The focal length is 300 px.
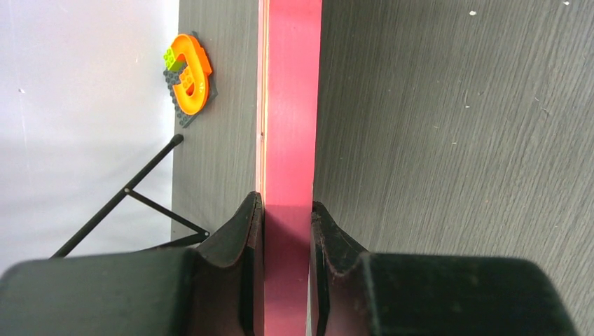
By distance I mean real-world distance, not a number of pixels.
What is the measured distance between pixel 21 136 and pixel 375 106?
0.55 m

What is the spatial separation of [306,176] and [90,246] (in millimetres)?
662

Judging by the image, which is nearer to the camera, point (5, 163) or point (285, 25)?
point (285, 25)

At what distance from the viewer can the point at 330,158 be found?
0.38 m

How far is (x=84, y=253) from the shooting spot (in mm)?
597

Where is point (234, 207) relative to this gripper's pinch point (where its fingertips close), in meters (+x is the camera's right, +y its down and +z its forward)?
(-0.106, 0.049, 0.377)

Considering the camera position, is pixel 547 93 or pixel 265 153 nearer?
pixel 265 153

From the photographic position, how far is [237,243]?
0.09 m

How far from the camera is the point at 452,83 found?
28.1 centimetres

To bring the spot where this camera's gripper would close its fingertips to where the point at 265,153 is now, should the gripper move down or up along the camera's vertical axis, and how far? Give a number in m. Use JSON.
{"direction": "up", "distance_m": 0.024}

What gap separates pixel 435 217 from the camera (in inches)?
12.06

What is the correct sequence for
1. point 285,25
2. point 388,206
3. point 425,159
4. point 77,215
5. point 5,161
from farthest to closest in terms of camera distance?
1. point 77,215
2. point 5,161
3. point 388,206
4. point 425,159
5. point 285,25

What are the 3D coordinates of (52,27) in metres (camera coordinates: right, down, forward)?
(-0.382, -0.220, 0.467)

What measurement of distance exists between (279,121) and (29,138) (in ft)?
1.88

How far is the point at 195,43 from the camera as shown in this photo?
1.658ft

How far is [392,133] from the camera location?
32.4 cm

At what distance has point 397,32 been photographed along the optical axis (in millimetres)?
307

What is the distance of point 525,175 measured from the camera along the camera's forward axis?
9.96 inches

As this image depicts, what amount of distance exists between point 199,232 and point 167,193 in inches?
7.18

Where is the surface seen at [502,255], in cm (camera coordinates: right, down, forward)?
(18.6, 7.8, 27.1)

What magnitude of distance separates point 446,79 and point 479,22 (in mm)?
52

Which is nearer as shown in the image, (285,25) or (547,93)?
(285,25)

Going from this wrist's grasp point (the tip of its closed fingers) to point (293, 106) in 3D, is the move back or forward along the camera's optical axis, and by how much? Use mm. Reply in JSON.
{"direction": "back", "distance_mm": 40}

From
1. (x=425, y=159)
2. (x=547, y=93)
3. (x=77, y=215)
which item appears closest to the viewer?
(x=547, y=93)

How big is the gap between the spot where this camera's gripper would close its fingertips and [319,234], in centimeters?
4.5

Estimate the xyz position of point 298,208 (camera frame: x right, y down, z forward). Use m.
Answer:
(0.000, 0.015, 0.117)

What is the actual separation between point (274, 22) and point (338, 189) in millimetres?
293
